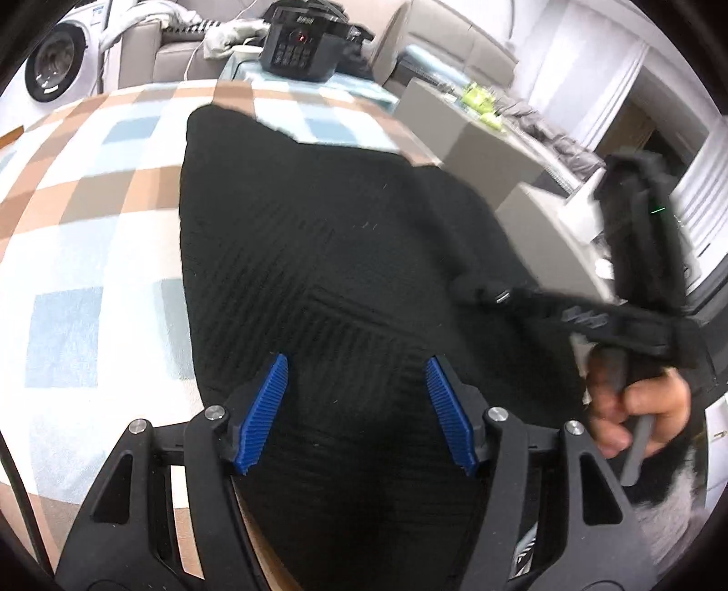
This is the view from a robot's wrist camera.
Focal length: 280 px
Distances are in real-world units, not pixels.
For the log: distance between point (341, 451) and point (355, 211)? 17.3 cm
is point (196, 157) further away than 36 cm from cam no
How far from the camera would you say point (500, 148) is? 76.8 cm
For this photo, is point (341, 451) or point (440, 297) closer to the camera? point (341, 451)
I need the actual distance from point (133, 163) to point (196, 157), not the on-screen one. 10.2 cm
What's the spatial distance between point (440, 297) and point (500, 148)? 84.5 cm
